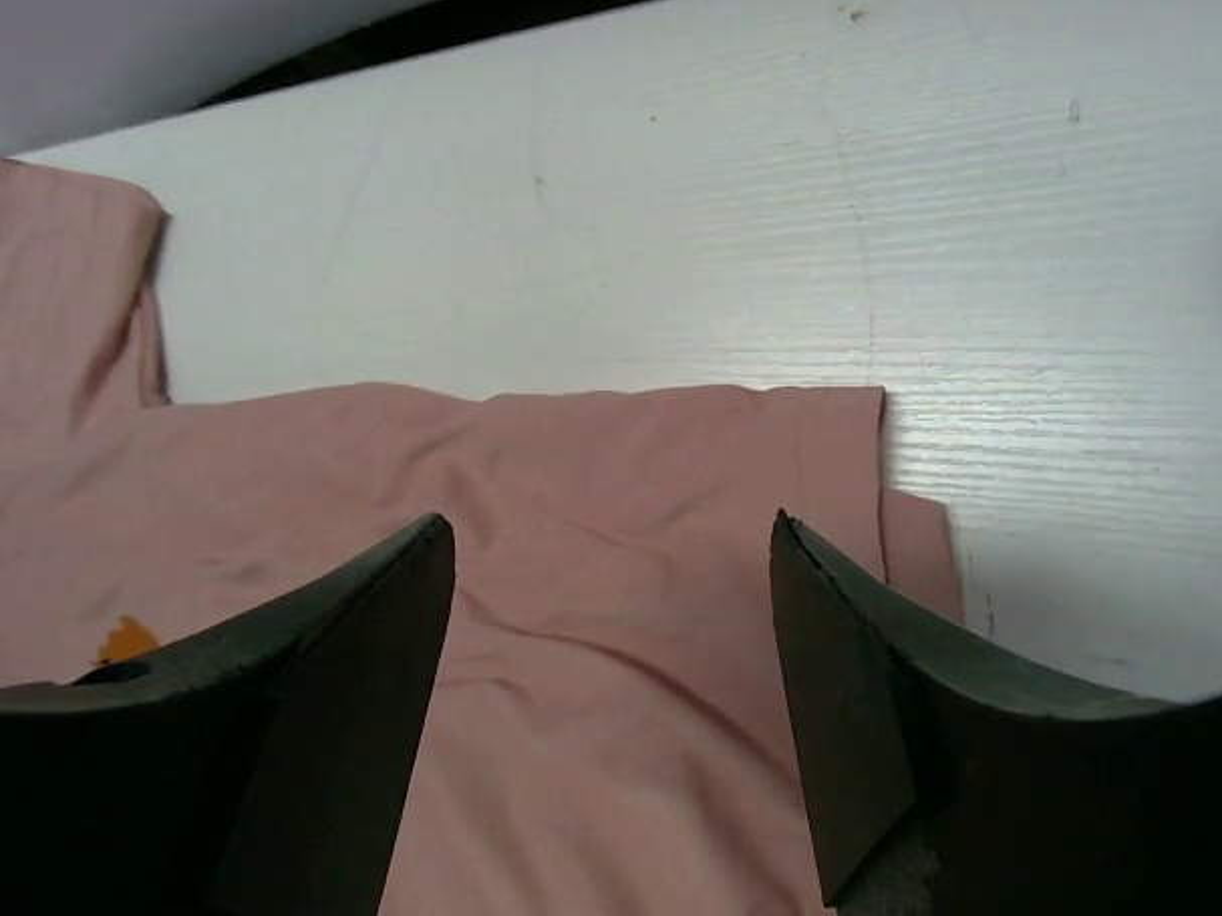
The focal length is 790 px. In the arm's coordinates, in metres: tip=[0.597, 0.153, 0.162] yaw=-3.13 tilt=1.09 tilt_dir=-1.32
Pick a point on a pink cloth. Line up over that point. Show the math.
Pink cloth: pixel (606, 770)
Where the gripper would land: (789, 548)
Offset right in the image ≈ -0.070 m
Offset up in the image ≈ -0.079 m
Image right, in the arm's axes = (cos(yaw), sin(yaw)) = (cos(-3.13), sin(-3.13)) = (-1.000, -0.012)
Image up, in the arm's axes = (-sin(yaw), cos(yaw)) = (0.012, -1.000)
Move = offset right × image right + offset up × image up = -0.070 × (-1.000, -0.012) + (-0.079) × (0.012, -1.000) = (0.069, 0.080) m
Goal = tip + move = (0.597, 0.153) + (0.069, 0.080) = (0.666, 0.233) m
Distance to move = √(0.069² + 0.080²) = 0.106 m
Lined up to begin with (within 0.02 m)? 0.106 ≥ 0.02, so no
